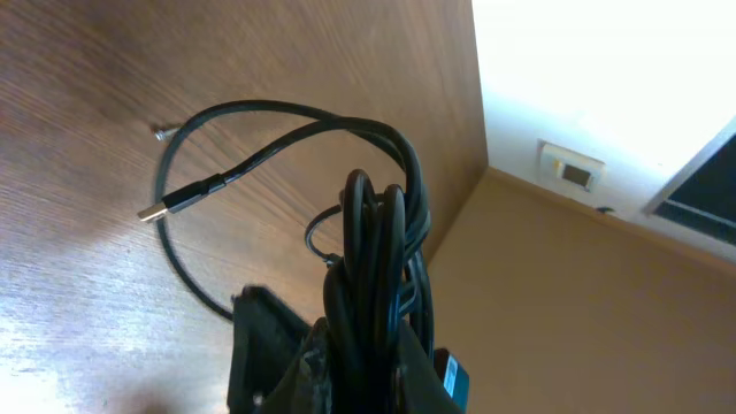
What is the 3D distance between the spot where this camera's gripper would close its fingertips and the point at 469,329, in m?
0.916

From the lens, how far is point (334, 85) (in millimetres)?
401

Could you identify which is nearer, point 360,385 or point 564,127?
point 360,385

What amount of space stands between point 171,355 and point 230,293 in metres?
0.083

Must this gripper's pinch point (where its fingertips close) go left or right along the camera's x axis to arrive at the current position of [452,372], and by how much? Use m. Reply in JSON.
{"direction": "right", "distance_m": 0.047}

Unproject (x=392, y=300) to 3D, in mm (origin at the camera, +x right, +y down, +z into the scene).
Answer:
(5, 21, 85)

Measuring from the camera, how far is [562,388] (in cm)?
83.9

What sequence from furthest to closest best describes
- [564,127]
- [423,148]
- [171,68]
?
1. [564,127]
2. [423,148]
3. [171,68]

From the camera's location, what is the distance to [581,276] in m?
0.906

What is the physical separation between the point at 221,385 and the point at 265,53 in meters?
0.413

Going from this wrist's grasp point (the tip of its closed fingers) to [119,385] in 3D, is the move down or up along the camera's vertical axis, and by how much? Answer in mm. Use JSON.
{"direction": "down", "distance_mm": 134}

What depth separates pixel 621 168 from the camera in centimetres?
71.9

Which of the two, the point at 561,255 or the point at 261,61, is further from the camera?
the point at 561,255

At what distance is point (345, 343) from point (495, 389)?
934mm

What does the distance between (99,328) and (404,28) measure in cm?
44.1

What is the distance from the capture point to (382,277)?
8.7cm

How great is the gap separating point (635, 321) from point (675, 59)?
0.631 m

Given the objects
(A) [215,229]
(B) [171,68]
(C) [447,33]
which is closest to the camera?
(B) [171,68]

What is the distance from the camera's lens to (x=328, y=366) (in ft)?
0.230

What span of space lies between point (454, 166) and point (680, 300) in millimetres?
595

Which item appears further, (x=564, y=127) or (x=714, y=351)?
(x=714, y=351)

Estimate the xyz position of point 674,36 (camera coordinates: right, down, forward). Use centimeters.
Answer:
(35.7, -20.1, 43.2)

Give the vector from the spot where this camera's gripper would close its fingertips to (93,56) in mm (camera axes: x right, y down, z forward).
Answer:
(-164, -124, 127)

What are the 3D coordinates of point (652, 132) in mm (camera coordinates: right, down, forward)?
(452, -120, 588)

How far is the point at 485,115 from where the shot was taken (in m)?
0.825

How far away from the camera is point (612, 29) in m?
0.467

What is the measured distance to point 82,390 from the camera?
0.319 m
